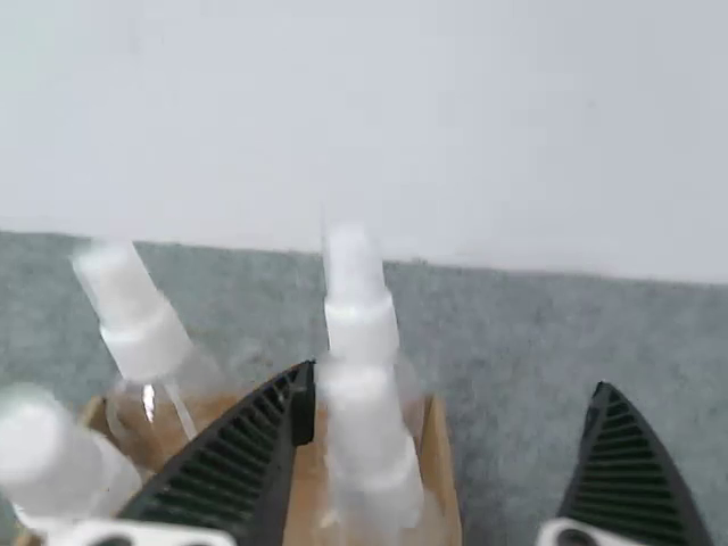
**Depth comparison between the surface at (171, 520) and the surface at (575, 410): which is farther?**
The surface at (575, 410)

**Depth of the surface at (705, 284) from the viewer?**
40 centimetres

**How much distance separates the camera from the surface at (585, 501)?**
8 centimetres

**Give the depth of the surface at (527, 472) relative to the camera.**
27 centimetres

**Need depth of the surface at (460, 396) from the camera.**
31 centimetres

